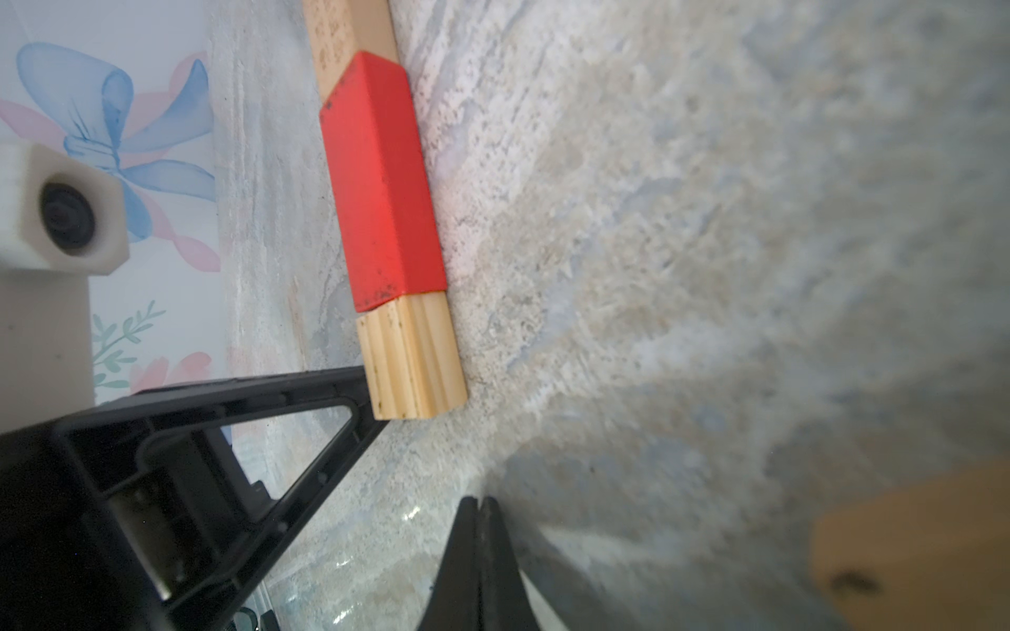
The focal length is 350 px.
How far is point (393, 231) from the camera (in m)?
0.092
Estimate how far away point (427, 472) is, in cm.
11.8
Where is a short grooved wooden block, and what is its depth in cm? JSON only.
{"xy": [405, 334], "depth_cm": 9.3}
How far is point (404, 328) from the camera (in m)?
0.093
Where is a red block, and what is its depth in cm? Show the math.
Pixel: (366, 114)
Edges: (356, 55), (400, 296)
Span in pixels = √((400 − 356)² + (296 − 55)²) = 245 px
Actual span ≈ 6.1 cm
Distance = focal length × actual span ÷ span in pixels = 350 × 6.1 ÷ 245 = 8.7 cm
